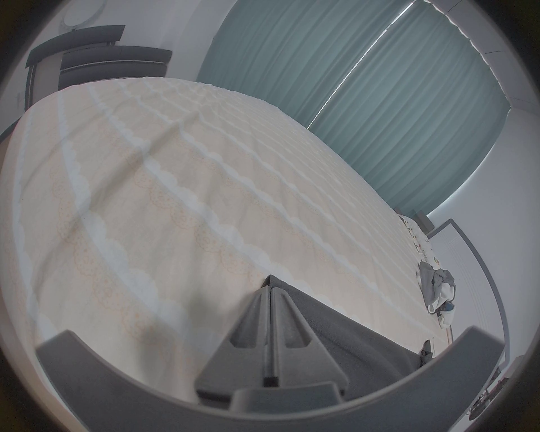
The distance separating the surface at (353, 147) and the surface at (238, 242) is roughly 158.1 centimetres.
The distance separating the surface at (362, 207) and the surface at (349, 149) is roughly 116.8 centimetres.
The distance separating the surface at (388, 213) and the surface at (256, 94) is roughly 166.7 centimetres.
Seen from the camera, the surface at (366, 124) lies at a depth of 108.1 centimetres.
